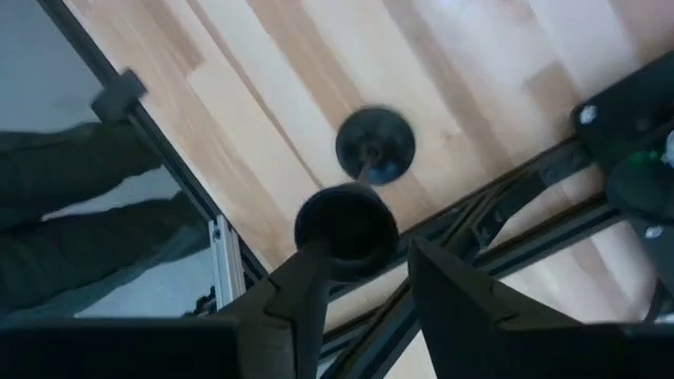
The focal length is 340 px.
Question: how much further back is the point at 18,50 compared to the point at 186,128
Report lengths in millimetres. Reply in plain English.
Answer: Relative to the camera, the point at 18,50 is deeper than the point at 186,128 by 921 mm.

Question: Give the depth of the point at 409,150 relative to the camera. Report lengths in millimetres. Reply in plain English.
Answer: The point at 409,150 appears at a camera distance of 282 mm.

Question: is the point at 200,44 closer than 180 mm to the camera
Answer: no

Question: Where along the depth axis is the point at 424,205, counting from the camera? Report lengths in millimetres. Reply in plain English.
Answer: The point at 424,205 has a depth from the camera of 299 mm.

Question: Range to the point at 550,297? Report lengths in millimetres. Reply in plain English.
Answer: Looking through the camera, the point at 550,297 is about 302 mm away.

Question: Give the depth of the point at 313,146 relative to the camera. Report lengths in millimetres. Reply in plain English.
Answer: In this image, the depth of the point at 313,146 is roughly 301 mm.

Question: Estimate the distance that separates the point at 424,205 and the point at 409,150. Report lengths in millimetres. Reply in plain English.
Answer: The direct distance between the point at 424,205 and the point at 409,150 works out to 53 mm.

